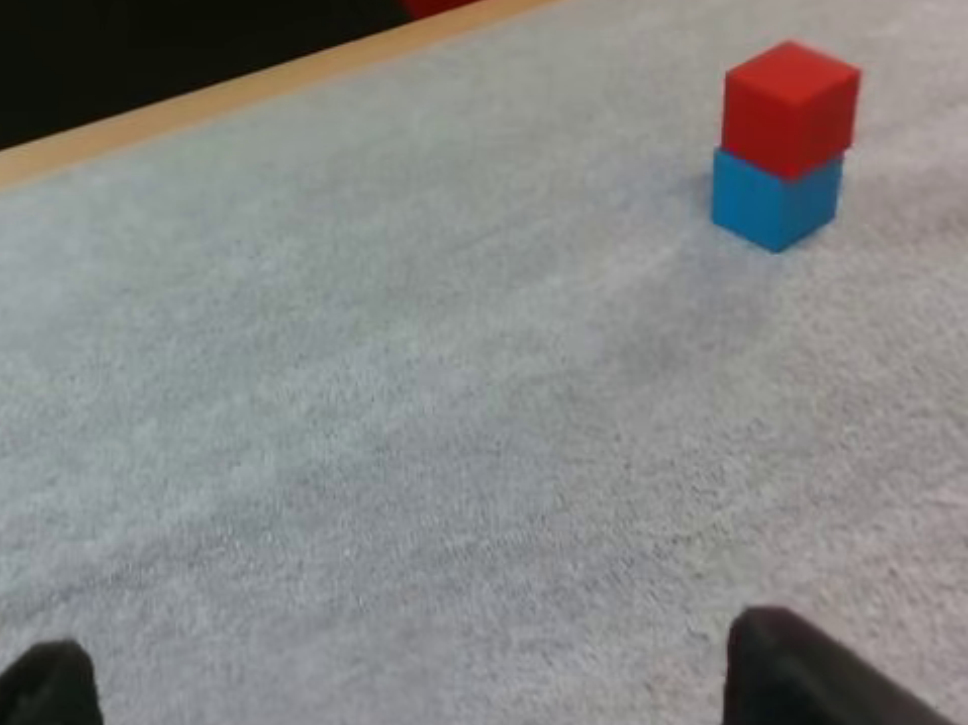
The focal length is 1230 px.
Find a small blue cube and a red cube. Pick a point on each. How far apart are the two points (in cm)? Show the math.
Small blue cube: pixel (772, 211), depth ≈ 51.8 cm
Red cube: pixel (791, 97), depth ≈ 48.0 cm
Offset in the image plane ≈ 4.0 cm
Depth offset = 51.8 - 48.0 = 3.8 cm
Total distance = sqrt(offset in the image plane^2 + depth offset^2) = sqrt(4.0^2 + 3.8^2) = 5.5 cm
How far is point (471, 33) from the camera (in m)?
0.74
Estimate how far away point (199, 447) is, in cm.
50.2
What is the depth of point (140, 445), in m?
0.51
